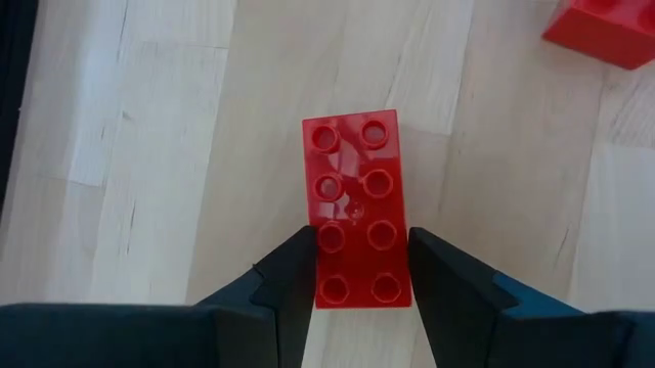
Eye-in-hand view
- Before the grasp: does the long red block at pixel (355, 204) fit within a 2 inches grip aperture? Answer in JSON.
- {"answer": true}
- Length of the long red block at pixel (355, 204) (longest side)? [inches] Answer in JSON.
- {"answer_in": 2.2}
